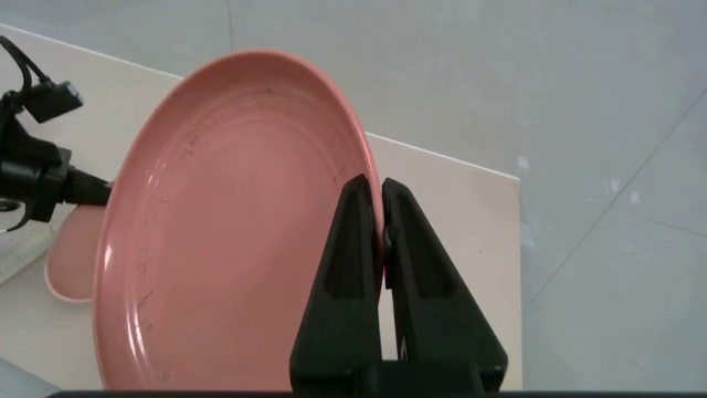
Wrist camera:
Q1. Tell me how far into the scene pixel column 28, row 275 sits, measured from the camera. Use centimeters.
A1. I'd estimate 40.1 centimeters.

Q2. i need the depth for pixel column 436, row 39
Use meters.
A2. Around 0.558 meters.

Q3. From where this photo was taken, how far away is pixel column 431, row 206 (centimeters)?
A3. Looks like 58.0 centimeters.

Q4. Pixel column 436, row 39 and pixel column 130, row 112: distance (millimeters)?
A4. Best guess: 579 millimeters.

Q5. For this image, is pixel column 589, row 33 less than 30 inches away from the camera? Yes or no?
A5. Yes.

